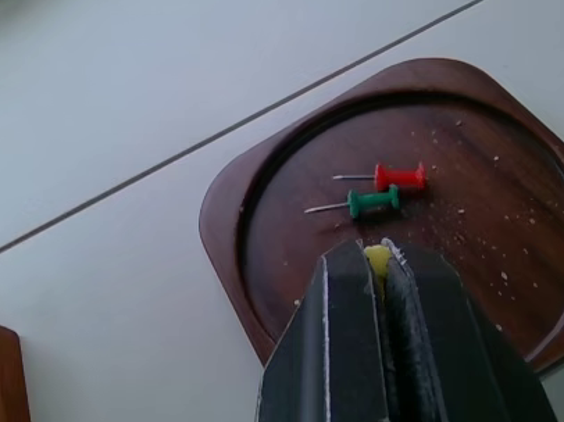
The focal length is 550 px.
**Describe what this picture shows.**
A dark gripper reaches over a dark reddish-brown tray with rounded corners that holds red and green pushpins, with a small yellow object at the gripper's tips, all over a pale surface.

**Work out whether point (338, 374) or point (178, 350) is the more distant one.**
point (178, 350)

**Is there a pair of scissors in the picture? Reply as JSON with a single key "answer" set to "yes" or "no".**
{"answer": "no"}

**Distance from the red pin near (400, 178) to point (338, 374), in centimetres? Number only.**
14.6

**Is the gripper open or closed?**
Nearly closed, around something yellow

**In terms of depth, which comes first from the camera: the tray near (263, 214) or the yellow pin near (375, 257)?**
yellow pin

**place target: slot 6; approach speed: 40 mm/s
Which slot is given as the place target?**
Slot 6

